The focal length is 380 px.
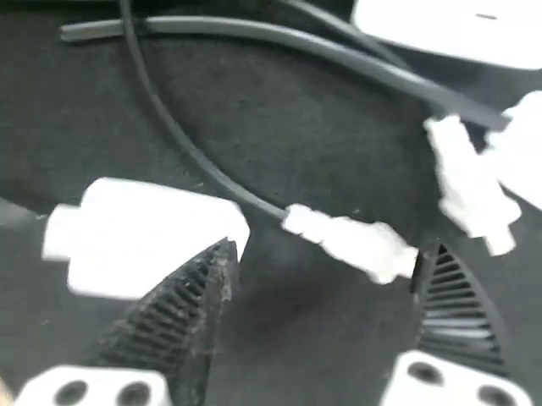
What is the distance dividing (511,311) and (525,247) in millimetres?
34

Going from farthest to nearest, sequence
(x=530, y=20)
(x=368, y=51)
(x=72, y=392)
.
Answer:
(x=368, y=51) > (x=530, y=20) > (x=72, y=392)

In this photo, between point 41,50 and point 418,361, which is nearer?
point 418,361

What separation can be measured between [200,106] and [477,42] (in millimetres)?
77

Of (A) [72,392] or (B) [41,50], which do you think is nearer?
(A) [72,392]

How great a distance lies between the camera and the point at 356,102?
12.2 centimetres

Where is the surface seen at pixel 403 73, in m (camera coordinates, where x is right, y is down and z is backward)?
(0.039, -0.035, -0.110)

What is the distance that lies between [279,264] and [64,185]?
8.0 cm

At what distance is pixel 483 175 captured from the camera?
0.120 m

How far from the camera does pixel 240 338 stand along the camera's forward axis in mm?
162

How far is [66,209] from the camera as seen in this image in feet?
0.420

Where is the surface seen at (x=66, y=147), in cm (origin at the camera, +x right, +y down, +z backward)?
(-6.3, -1.6, -12.1)

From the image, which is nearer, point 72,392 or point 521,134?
point 72,392

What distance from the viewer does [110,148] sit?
0.123 meters

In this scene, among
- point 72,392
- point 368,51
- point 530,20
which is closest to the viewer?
point 72,392

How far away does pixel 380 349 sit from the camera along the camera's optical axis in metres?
0.172

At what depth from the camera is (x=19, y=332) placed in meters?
0.150

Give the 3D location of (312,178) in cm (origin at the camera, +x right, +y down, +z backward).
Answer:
(1.6, -0.7, -13.3)

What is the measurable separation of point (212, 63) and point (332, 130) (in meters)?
0.043

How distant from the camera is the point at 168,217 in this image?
0.125 metres

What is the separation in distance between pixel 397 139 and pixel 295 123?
3.5cm

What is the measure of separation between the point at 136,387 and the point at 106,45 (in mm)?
89

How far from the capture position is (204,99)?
0.387 feet
